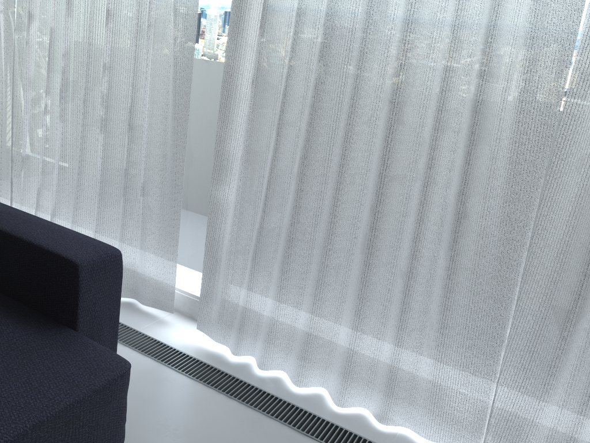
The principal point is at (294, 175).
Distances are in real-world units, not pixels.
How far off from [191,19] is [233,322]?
1188mm

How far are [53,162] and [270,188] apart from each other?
129 centimetres

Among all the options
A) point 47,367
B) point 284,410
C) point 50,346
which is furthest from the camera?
point 284,410

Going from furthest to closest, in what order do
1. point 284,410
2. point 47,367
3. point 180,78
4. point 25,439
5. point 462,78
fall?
point 180,78
point 284,410
point 462,78
point 47,367
point 25,439

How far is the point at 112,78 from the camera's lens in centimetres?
217

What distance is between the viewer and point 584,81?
1328mm

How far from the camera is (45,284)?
1529mm

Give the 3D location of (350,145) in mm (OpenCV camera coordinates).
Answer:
(181, -100, 1653)

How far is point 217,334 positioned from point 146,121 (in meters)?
0.91

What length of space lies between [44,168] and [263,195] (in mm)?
1258

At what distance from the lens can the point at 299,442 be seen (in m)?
1.58

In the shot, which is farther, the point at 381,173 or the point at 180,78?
the point at 180,78

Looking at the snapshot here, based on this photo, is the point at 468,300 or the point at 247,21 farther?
the point at 247,21

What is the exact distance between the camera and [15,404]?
3.74ft

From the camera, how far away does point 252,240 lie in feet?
6.29

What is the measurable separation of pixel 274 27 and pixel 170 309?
1262mm

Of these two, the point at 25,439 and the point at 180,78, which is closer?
the point at 25,439

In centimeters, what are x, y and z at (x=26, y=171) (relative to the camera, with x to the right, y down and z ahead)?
(-132, -2, 251)

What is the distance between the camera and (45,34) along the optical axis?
2.38 m

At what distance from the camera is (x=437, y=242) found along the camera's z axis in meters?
1.59

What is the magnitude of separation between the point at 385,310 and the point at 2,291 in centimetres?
125

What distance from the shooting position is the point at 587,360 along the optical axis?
4.65 feet

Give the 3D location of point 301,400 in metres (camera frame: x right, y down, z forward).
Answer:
(0.02, 0.79, 1.79)
